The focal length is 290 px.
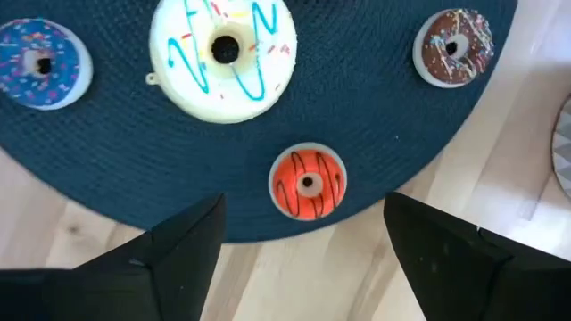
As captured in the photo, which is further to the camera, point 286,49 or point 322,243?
point 322,243

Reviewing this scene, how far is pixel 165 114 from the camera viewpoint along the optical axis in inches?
7.27

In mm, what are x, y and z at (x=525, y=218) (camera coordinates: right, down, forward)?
(188, 46, 223)

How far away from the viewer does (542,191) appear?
8.74 inches

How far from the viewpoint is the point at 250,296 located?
8.26 inches

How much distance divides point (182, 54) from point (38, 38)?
0.079 metres

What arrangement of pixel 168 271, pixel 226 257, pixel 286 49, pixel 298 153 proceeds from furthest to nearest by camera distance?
pixel 226 257
pixel 298 153
pixel 286 49
pixel 168 271

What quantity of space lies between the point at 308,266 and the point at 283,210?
0.179 ft

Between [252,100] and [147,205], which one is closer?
[252,100]

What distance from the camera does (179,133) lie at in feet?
0.614

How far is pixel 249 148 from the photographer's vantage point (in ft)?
0.633

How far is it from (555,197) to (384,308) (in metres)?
0.159

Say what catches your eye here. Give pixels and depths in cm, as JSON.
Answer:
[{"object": "orange-red donut", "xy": [307, 182], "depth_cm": 18.1}]

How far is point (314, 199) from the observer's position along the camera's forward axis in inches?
7.21

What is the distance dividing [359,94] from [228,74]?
0.089 meters

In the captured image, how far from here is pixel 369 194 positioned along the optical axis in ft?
0.673

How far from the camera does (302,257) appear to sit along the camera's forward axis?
20.9 centimetres

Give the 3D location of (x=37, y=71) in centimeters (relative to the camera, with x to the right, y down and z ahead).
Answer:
(-13.7, -4.9, 16.0)
